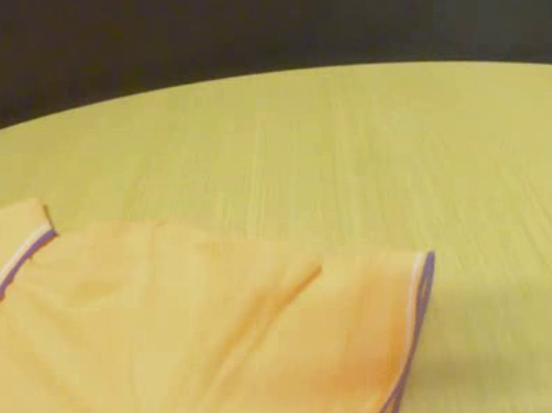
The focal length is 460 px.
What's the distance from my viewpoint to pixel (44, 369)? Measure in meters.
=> 0.16 m
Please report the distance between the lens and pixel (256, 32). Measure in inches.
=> 14 in
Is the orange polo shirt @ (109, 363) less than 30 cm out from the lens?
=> Yes
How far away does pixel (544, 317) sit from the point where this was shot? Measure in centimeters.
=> 15 cm
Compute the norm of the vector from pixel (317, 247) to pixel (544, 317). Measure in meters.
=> 0.11 m
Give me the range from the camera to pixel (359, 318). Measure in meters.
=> 0.17 m
